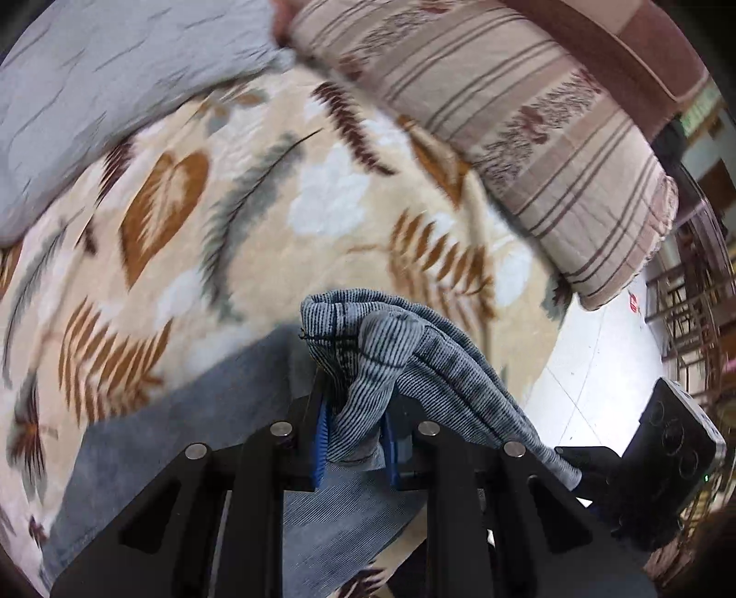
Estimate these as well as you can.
Am I right that the pants seen at (368, 340) is closer to the camera than the striped pink-brown pillow seen at (529, 137), or not? Answer yes or no.
yes
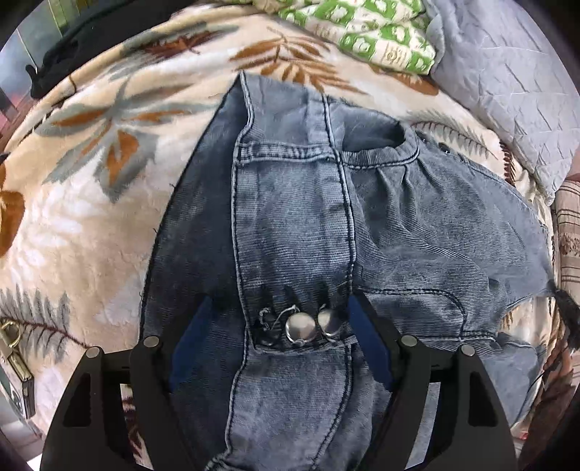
Am I right that the point at (125, 361) is closer to the camera than the point at (247, 318), or not? Answer yes or no.
yes
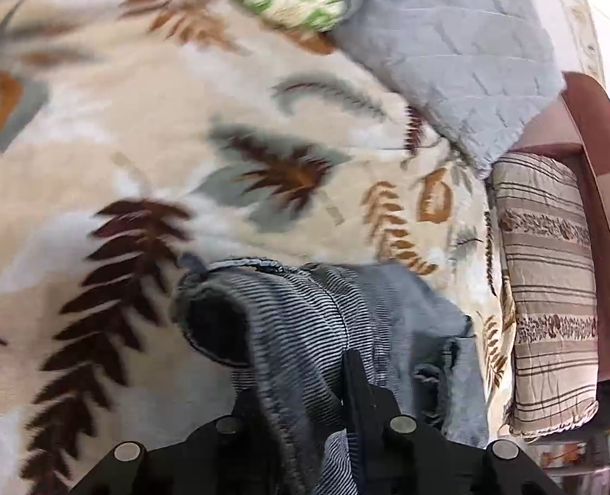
Am I right that the point at (49, 346) is closer to the camera than the leaf-patterned blanket seen at (57, 144), or not? Answer yes or no.
yes
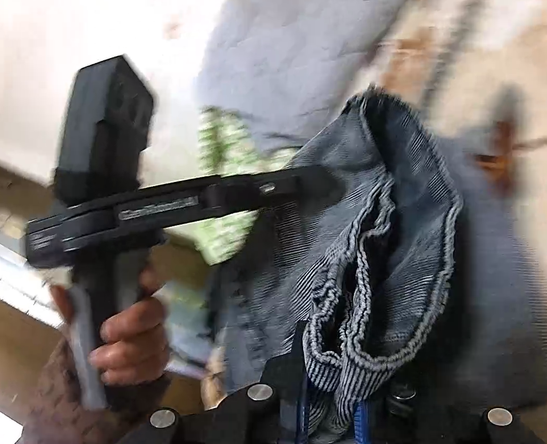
Am I right that the point at (112, 314) is closer to the camera than the point at (231, 244), or not? Answer yes or no.
yes
